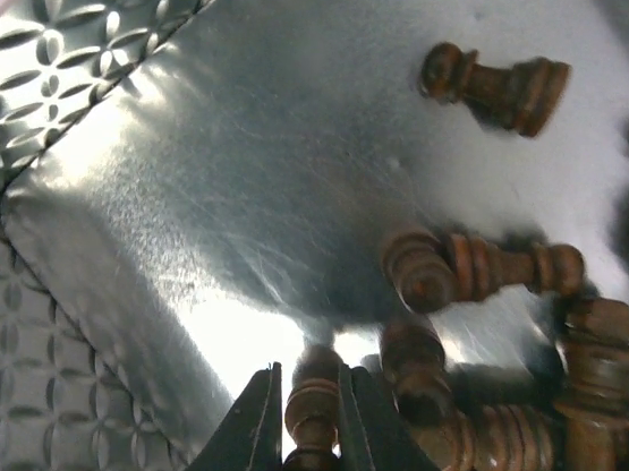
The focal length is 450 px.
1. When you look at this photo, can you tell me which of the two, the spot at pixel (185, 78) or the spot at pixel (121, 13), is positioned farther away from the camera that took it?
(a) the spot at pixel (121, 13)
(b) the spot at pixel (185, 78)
b
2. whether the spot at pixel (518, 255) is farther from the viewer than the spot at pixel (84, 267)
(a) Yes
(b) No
b
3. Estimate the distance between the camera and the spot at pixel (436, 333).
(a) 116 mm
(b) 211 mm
a
